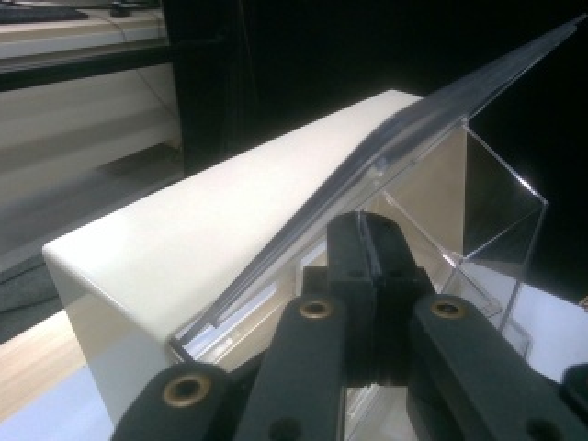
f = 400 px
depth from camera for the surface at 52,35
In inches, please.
51.5
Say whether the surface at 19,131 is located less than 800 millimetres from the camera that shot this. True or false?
False.
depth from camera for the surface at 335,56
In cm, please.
100.4
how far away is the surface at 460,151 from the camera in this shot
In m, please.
0.291
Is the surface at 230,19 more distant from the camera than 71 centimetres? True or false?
True.
